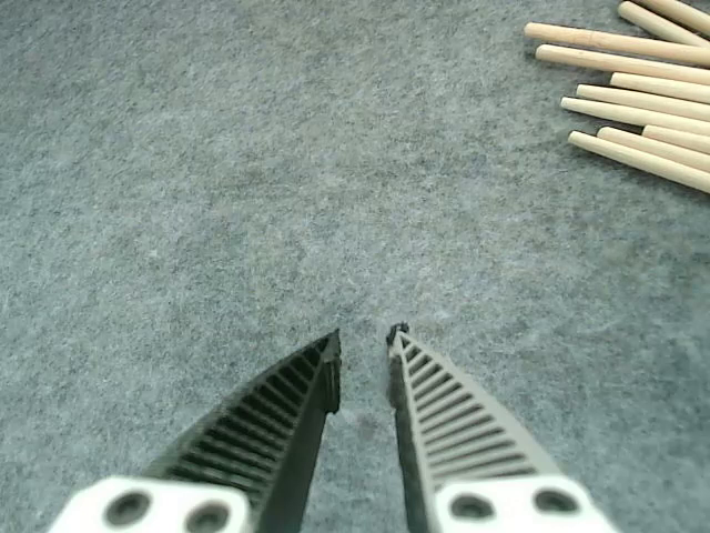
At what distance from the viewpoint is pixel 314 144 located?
8.63 inches

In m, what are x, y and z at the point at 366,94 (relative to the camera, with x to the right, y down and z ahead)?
(0.005, -0.075, 0.221)

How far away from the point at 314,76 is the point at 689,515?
0.706 feet

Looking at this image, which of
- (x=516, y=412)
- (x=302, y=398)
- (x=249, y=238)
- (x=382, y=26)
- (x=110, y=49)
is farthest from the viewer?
(x=110, y=49)

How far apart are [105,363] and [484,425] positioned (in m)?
0.175

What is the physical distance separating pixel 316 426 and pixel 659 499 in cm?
9.5

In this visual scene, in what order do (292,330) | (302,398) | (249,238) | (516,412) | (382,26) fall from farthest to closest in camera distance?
(382,26) > (249,238) > (292,330) > (516,412) > (302,398)

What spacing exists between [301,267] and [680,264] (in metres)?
0.128

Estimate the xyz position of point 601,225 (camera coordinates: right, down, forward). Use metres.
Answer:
(0.081, -0.013, 0.166)

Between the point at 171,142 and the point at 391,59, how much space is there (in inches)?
4.54

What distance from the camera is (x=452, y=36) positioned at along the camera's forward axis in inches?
8.61

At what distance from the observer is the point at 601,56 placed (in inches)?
7.25

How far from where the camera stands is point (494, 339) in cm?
16.2

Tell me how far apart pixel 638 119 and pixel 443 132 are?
0.068 meters

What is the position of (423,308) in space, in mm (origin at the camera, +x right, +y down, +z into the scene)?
(24, 15, 174)

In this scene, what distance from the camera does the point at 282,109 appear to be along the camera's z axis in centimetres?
23.5

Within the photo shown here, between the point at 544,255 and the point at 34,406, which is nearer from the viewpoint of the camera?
the point at 544,255

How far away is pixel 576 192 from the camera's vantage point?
173 millimetres

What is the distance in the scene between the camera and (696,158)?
0.521 feet

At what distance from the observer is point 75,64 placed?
1.012 ft

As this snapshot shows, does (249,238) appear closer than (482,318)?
No

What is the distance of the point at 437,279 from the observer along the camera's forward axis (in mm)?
176

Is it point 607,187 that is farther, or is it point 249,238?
point 249,238
